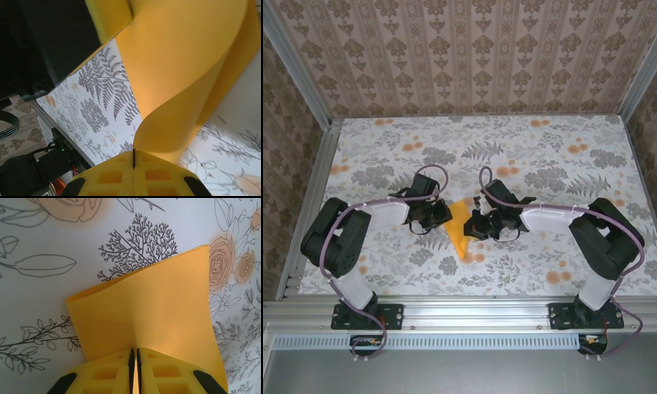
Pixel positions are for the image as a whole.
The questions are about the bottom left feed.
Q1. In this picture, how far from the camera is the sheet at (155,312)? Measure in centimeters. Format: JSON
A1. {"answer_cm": 9.3}

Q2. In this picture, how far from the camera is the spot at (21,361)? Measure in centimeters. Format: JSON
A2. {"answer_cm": 6.4}

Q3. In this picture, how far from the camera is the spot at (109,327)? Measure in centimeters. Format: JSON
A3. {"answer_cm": 7.9}

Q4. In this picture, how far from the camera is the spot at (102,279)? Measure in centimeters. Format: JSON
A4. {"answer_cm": 7.3}

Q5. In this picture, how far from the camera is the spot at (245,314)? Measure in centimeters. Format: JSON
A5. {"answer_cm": 16.3}

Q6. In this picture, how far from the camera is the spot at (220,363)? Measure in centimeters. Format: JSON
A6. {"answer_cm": 15.8}

